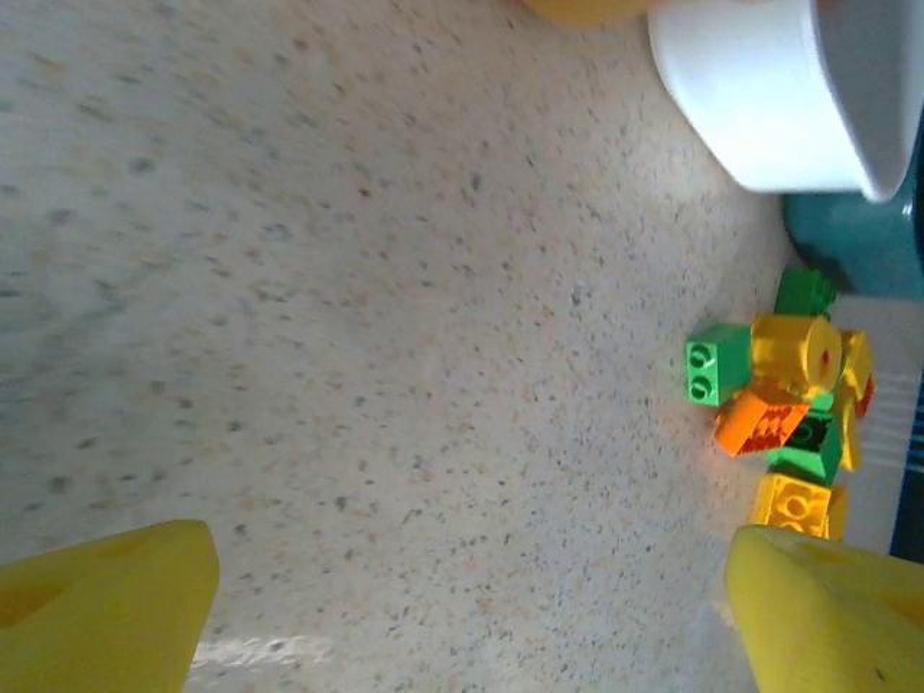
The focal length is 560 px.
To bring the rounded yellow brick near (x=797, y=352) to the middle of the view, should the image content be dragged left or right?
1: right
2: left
2
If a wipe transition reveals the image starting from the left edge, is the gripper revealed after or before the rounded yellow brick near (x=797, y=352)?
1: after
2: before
2
